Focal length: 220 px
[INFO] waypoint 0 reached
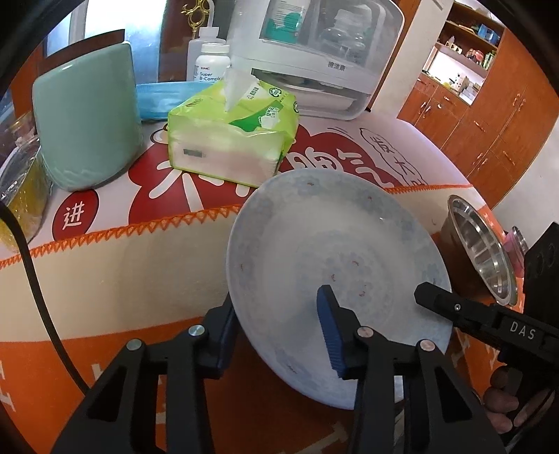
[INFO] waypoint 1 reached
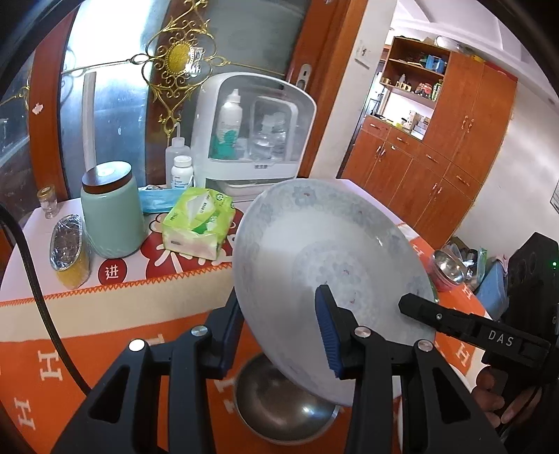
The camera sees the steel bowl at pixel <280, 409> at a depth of 18.1 cm.
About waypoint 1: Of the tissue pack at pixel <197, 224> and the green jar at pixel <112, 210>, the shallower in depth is the green jar.
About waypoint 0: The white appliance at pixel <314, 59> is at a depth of 21.8 cm.
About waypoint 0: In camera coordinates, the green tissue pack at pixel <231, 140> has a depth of 15.3 cm.
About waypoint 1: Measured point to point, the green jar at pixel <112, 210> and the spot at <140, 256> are 10.7 cm apart.
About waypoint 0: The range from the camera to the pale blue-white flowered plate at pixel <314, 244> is 16.0 cm.
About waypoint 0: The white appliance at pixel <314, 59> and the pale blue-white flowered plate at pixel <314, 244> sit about 25.8 cm from each other.
